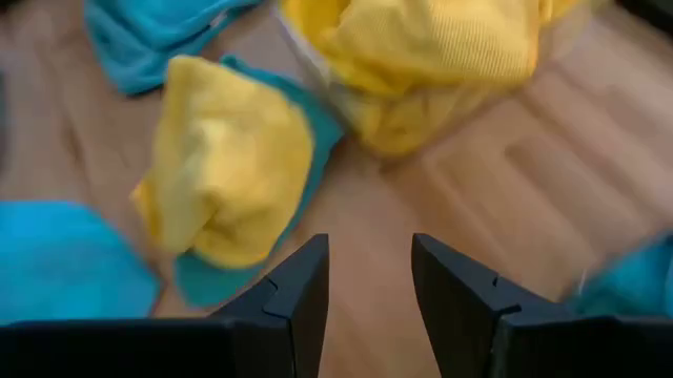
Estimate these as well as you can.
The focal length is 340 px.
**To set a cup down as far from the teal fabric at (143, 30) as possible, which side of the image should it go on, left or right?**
right

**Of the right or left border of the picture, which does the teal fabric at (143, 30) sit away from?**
right

